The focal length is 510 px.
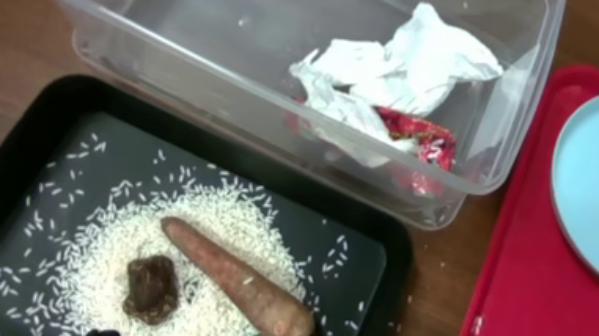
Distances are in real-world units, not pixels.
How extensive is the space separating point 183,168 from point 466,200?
21.7cm

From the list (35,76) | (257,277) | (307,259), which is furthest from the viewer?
(35,76)

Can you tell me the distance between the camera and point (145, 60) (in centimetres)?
36.3

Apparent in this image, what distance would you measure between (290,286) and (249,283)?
1.54 inches

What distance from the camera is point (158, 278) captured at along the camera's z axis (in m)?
0.344

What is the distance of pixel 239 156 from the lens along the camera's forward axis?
1.239 feet

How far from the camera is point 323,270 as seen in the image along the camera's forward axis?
0.369 metres

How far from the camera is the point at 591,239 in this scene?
38.3 cm

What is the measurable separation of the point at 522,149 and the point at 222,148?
24.2 centimetres

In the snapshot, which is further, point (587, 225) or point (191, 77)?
point (587, 225)

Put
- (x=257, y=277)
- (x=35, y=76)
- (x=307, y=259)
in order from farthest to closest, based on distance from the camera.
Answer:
1. (x=35, y=76)
2. (x=307, y=259)
3. (x=257, y=277)

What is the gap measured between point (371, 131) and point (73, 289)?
22.5 centimetres

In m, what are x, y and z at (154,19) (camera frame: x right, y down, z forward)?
(-0.112, -0.117, 0.427)

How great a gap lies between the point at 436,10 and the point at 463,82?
0.254 feet

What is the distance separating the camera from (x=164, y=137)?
0.391 m

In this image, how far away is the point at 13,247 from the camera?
0.366 meters

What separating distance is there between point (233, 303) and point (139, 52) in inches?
6.87

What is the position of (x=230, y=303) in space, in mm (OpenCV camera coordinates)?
(-46, 93, 357)

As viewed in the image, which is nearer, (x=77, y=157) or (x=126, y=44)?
(x=126, y=44)

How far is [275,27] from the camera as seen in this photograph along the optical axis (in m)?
0.428

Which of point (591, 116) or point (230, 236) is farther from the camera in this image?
point (591, 116)

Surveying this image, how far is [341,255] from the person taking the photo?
0.374 meters

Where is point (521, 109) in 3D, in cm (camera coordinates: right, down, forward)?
(14.2, -3.8, 31.1)
